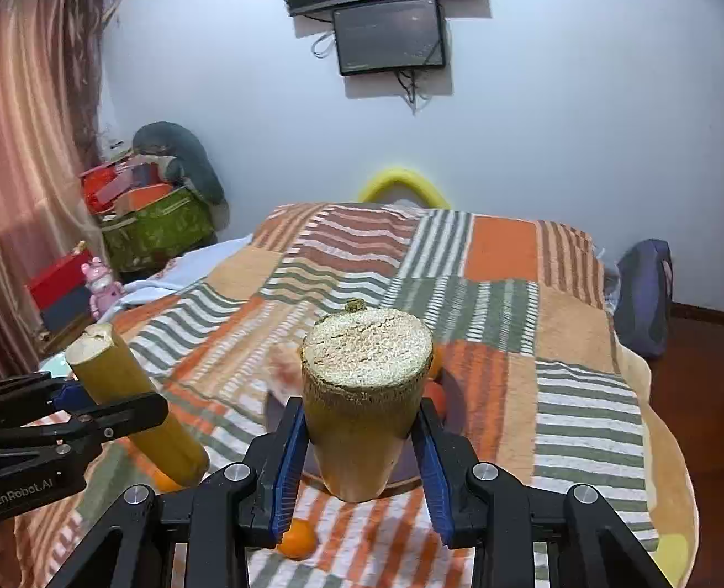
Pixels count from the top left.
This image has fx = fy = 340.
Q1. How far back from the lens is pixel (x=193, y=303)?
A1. 47.3 cm

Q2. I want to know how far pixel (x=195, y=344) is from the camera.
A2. 42.1 cm

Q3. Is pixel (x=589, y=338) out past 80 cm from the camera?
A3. No

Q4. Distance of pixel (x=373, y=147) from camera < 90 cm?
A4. No

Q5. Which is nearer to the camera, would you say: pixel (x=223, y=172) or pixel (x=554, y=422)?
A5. Pixel (x=554, y=422)

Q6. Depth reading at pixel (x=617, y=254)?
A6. 116.3 cm

